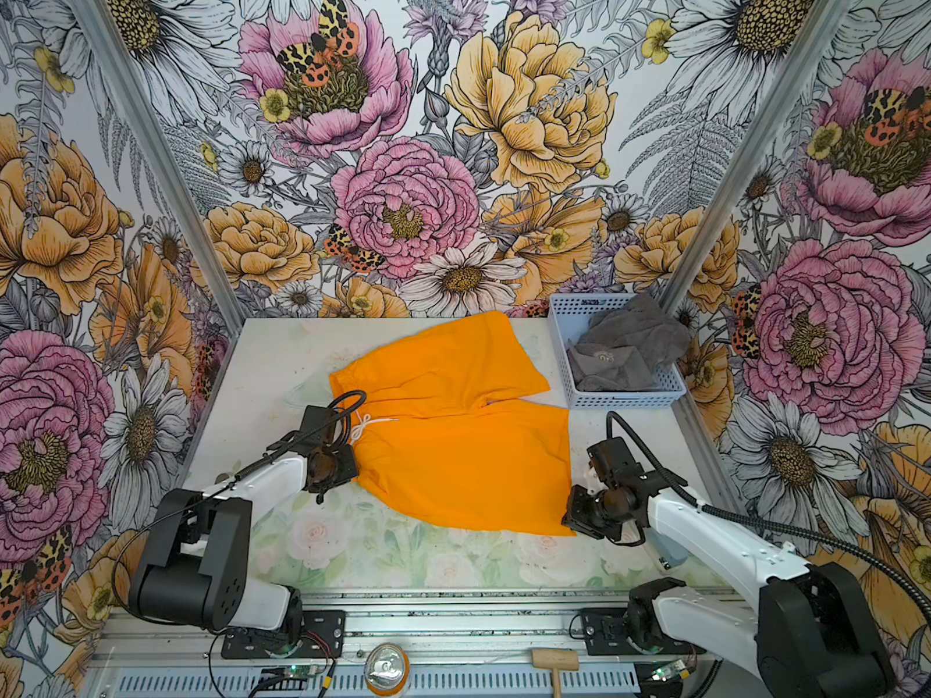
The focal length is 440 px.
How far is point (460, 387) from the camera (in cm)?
107.6
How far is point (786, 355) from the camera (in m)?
0.839
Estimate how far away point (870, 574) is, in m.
0.684
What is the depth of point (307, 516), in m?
0.889
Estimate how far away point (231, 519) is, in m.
0.456
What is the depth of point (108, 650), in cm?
74.2
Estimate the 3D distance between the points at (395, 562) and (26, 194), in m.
0.820
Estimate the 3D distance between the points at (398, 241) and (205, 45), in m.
0.508
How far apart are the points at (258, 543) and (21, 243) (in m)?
0.616
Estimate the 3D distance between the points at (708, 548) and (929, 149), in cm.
62.2
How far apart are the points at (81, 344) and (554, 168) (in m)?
0.946
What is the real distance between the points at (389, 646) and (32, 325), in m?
0.694
